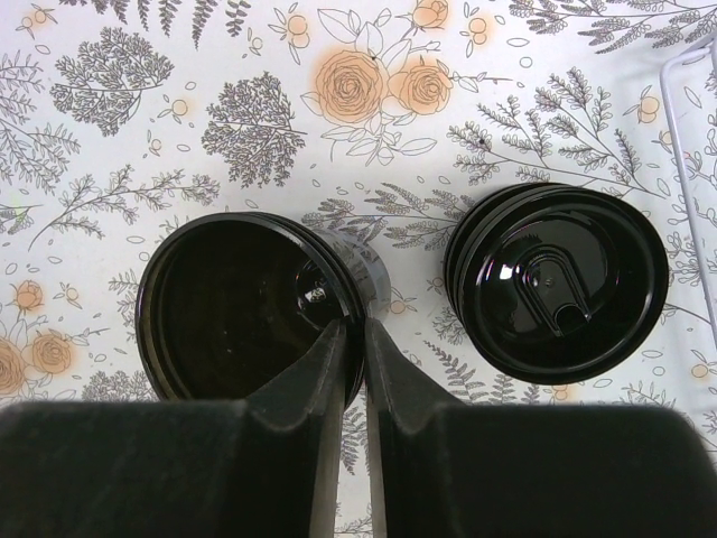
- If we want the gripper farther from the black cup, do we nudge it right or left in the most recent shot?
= left
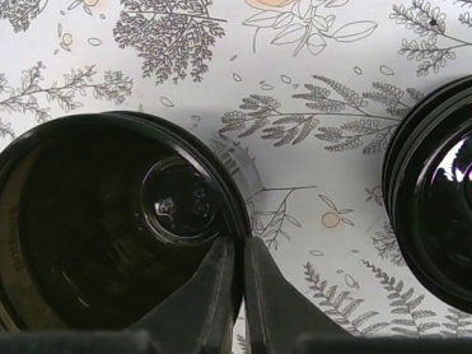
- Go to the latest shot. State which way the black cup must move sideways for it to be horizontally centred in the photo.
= right
